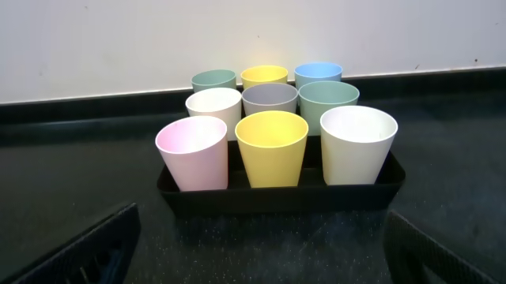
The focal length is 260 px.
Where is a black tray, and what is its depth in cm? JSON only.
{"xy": [313, 197], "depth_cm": 27.0}
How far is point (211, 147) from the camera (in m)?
0.252
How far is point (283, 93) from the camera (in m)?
0.364
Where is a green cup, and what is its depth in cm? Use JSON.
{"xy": [324, 95], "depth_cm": 35.8}
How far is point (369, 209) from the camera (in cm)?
27.9
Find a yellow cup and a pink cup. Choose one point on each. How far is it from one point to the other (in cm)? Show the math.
Yellow cup: at (271, 131), depth ≈ 30.4 cm
Pink cup: at (190, 141), depth ≈ 29.3 cm
Difference in the image plane ≈ 9.4 cm
Depth difference = 30.4 - 29.3 = 1.1 cm
Straight-line distance = √(difference in the image plane² + depth difference²) = √(9.4² + 1.1²) = 9.5 cm
